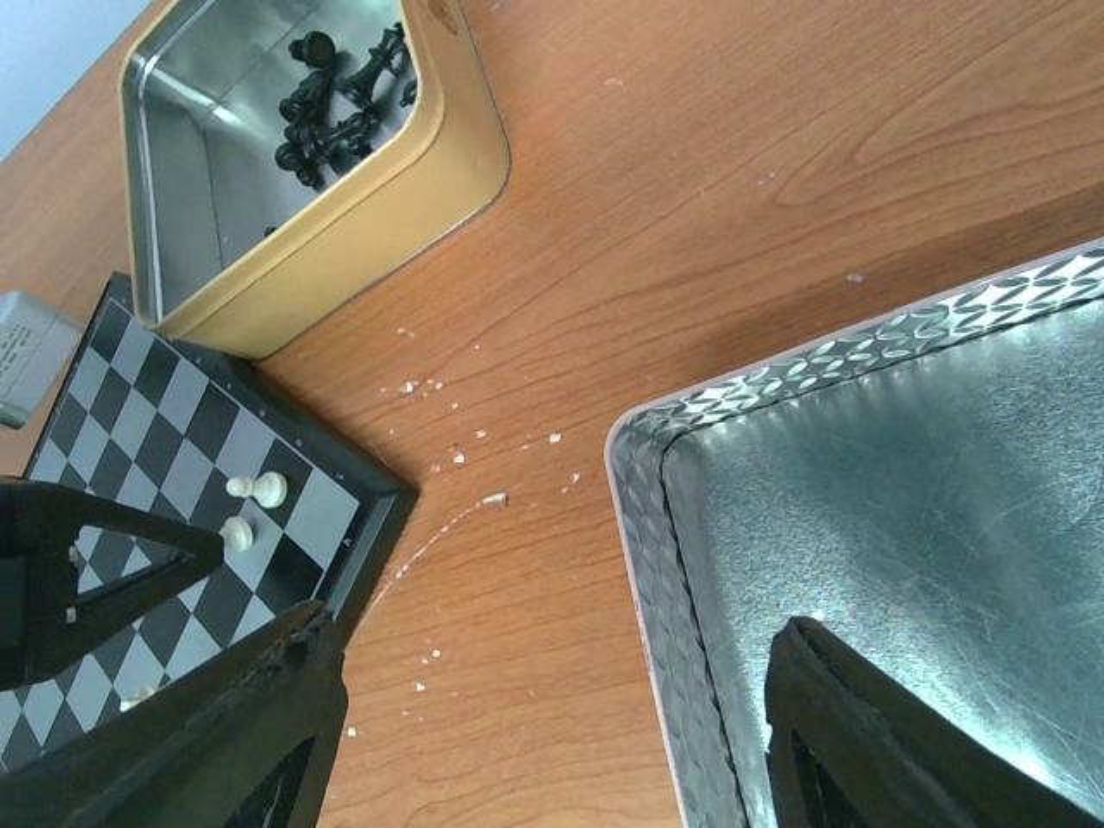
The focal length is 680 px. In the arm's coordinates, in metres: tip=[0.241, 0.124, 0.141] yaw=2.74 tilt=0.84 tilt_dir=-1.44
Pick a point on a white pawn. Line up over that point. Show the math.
White pawn: pixel (266, 490)
Spot straight below the gripper: (775, 595)
Offset right in the image ≈ -0.208 m
Offset up in the image ≈ 0.041 m
Image right, in the arm's axes = (cos(yaw), sin(yaw)) = (cos(2.74), sin(2.74)) = (-0.920, 0.391)
Image up, in the arm's axes = (-sin(yaw), cos(yaw)) = (-0.391, -0.920)
Move = offset right × image right + offset up × image up = -0.208 × (-0.920, 0.391) + 0.041 × (-0.391, -0.920) = (0.175, -0.119) m
New position = tip + move = (0.241, 0.124) + (0.175, -0.119) = (0.416, 0.005) m
Distance to move = √(0.175² + (-0.119)²) = 0.212 m
Lined up before moving (within 0.02 m)? 0.212 ≥ 0.02, so no
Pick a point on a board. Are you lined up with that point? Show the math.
Board: pixel (159, 418)
Spot straight below the gripper: (775, 595)
Offset right in the image ≈ -0.310 m
Offset up in the image ≈ 0.086 m
Image right, in the arm's axes = (cos(yaw), sin(yaw)) = (cos(2.74), sin(2.74)) = (-0.920, 0.391)
Image up, in the arm's axes = (-sin(yaw), cos(yaw)) = (-0.391, -0.920)
Move = offset right × image right + offset up × image up = -0.310 × (-0.920, 0.391) + 0.086 × (-0.391, -0.920) = (0.252, -0.200) m
New position = tip + move = (0.241, 0.124) + (0.252, -0.200) = (0.493, -0.076) m
Distance to move = √(0.252² + (-0.200)²) = 0.322 m
Lined up (within 0.02 m)? 0.322 ≥ 0.02, so no
